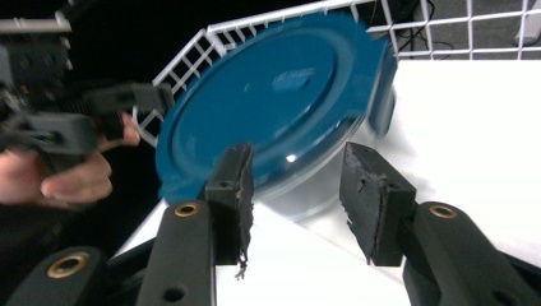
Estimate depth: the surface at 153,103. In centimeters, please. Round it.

Maybe 26 centimeters.

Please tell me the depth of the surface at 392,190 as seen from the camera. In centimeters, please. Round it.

The surface at 392,190 sits about 7 centimeters away.

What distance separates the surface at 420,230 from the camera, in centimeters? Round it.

Maybe 6 centimeters.

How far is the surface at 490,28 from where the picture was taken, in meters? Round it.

It's 1.29 meters away.

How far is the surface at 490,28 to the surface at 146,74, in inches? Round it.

Approximately 62 inches.

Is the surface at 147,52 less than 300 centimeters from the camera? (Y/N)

Y

